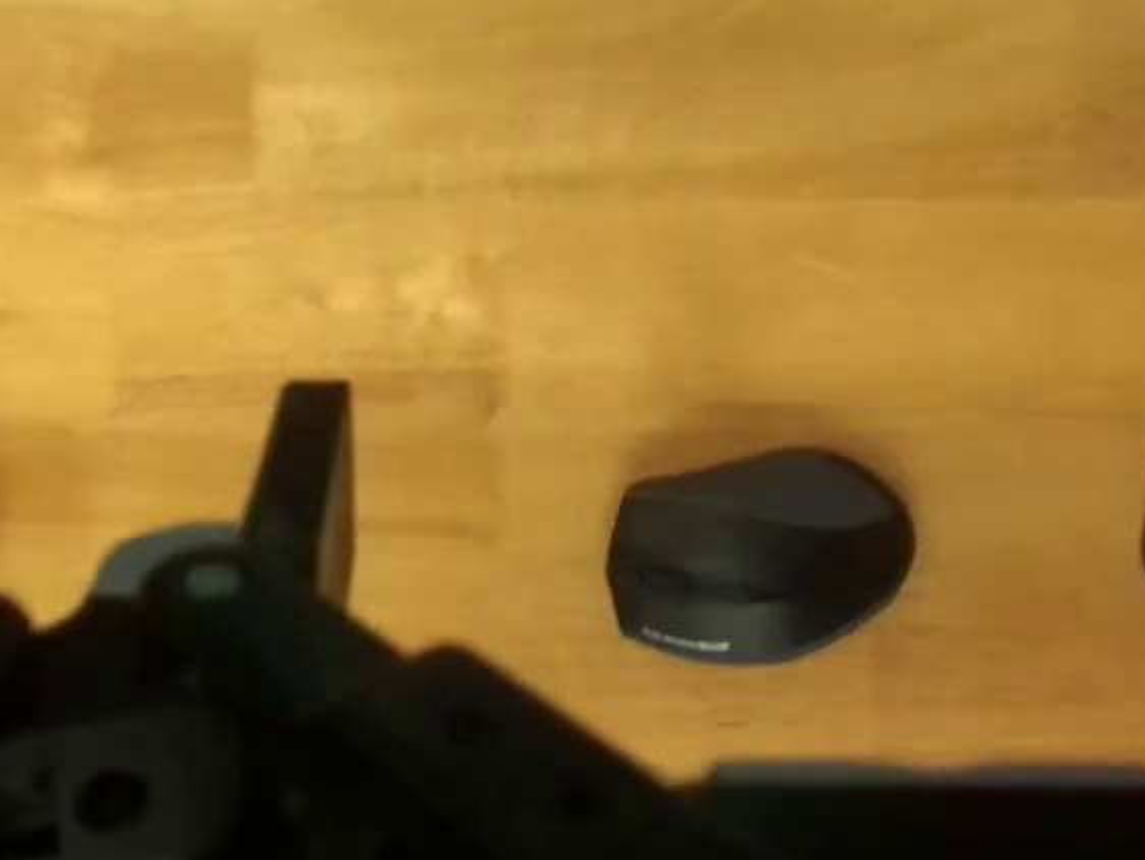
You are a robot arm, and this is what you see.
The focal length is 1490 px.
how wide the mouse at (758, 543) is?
about 6.7 cm
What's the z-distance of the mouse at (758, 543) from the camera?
about 48.9 cm
